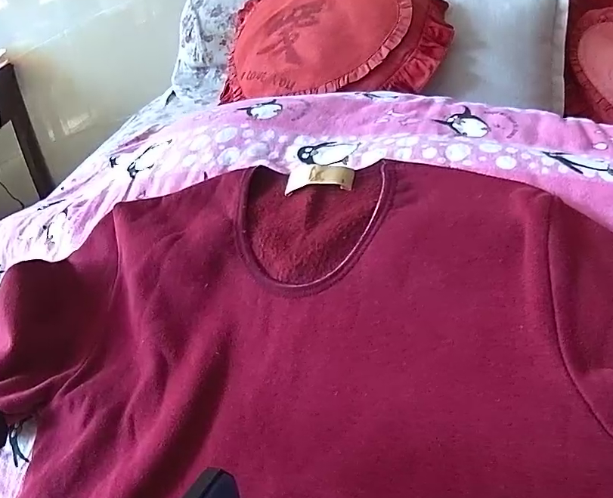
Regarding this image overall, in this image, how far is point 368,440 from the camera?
8.32 inches

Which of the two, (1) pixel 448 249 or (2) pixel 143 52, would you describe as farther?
(2) pixel 143 52

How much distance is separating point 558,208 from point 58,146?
1.879m

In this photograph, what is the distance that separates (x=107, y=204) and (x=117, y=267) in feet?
0.352

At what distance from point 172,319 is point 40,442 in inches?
5.19

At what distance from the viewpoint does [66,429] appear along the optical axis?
0.269m

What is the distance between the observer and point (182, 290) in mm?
313

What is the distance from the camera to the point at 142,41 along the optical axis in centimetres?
133.3

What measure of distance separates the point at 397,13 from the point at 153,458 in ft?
2.183

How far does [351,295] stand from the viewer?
26.9 centimetres

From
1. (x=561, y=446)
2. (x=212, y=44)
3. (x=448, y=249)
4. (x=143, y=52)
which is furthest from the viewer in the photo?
(x=143, y=52)

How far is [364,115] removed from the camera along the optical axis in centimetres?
43.2

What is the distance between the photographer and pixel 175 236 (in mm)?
335

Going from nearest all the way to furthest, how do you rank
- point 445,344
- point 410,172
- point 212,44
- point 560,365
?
point 560,365, point 445,344, point 410,172, point 212,44

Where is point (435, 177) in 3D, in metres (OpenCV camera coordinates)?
(0.084, -0.049, 0.301)

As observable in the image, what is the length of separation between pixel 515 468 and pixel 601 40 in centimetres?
81.0

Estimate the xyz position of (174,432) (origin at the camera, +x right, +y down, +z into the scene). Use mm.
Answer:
(-80, 100, 248)

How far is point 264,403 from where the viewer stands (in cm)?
24.9

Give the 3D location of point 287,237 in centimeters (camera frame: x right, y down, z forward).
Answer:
(-1.3, -0.8, 31.0)

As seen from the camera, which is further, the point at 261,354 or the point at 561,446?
the point at 261,354

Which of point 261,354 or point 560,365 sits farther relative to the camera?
point 261,354

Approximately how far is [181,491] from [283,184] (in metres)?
0.219

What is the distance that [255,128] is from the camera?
427mm
